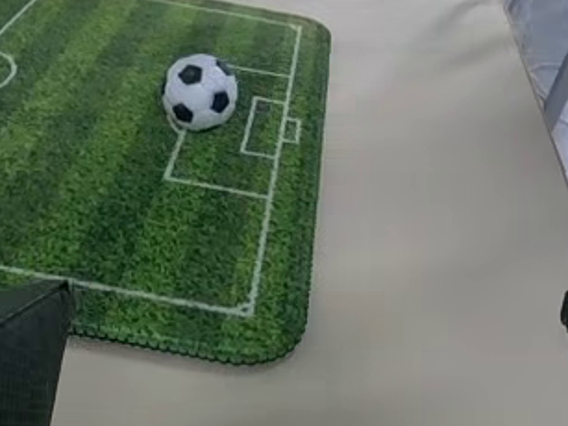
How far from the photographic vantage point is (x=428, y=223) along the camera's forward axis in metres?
0.210

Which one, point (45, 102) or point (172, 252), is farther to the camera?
point (45, 102)

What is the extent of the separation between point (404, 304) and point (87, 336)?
0.250 ft

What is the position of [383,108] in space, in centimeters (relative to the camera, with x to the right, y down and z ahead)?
(3.5, -3.7, 26.3)

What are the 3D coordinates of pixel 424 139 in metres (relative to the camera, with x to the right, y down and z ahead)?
(0.047, -0.024, 0.249)

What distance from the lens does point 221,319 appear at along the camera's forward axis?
0.520 feet

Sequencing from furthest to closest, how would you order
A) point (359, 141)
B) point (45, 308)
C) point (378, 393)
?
1. point (359, 141)
2. point (378, 393)
3. point (45, 308)

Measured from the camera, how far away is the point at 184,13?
29.3 cm

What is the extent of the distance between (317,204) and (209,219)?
32 mm

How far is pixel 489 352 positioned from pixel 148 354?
7.9cm

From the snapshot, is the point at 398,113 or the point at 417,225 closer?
the point at 417,225

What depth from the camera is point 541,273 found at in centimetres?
20.0

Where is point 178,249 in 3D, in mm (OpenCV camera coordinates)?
(-25, 9, 176)

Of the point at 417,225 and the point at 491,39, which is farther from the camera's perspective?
the point at 491,39

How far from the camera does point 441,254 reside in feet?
0.651

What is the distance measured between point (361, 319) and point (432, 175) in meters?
0.076

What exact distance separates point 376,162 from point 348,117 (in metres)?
0.027

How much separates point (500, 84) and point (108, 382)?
215 millimetres

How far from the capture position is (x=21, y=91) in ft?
0.735

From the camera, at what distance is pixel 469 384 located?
160 millimetres

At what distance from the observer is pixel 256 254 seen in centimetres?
17.9

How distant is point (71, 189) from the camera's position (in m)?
0.188

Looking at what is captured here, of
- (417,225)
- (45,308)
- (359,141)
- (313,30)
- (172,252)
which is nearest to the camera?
(45,308)
